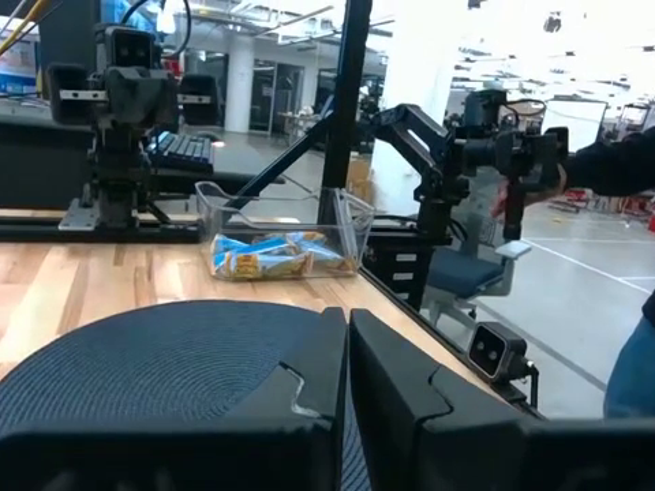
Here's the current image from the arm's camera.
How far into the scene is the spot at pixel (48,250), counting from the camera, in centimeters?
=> It's roughly 74.8 cm from the lens.
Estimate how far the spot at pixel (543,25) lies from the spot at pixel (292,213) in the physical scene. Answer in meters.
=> I'd say 4.784 m.
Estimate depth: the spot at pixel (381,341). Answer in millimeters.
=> It's 86 mm away.
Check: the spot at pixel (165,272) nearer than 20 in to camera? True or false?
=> False.
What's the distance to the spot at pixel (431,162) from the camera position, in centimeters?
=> Depth: 109.0 cm.
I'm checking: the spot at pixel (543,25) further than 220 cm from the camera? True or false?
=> True.
